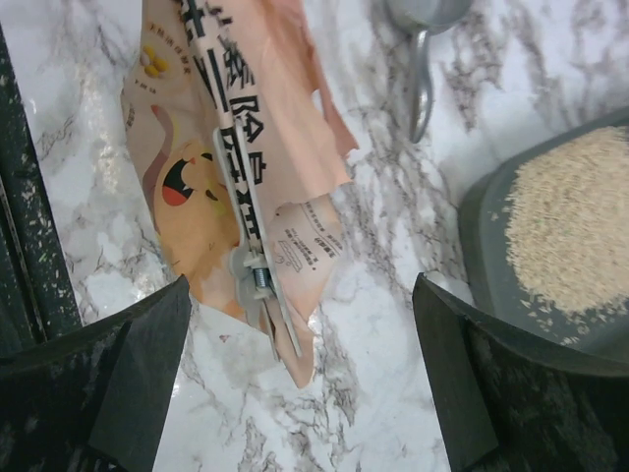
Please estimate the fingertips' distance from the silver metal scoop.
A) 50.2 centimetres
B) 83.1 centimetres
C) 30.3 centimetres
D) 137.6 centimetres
C
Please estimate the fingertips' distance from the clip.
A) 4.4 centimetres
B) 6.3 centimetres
B
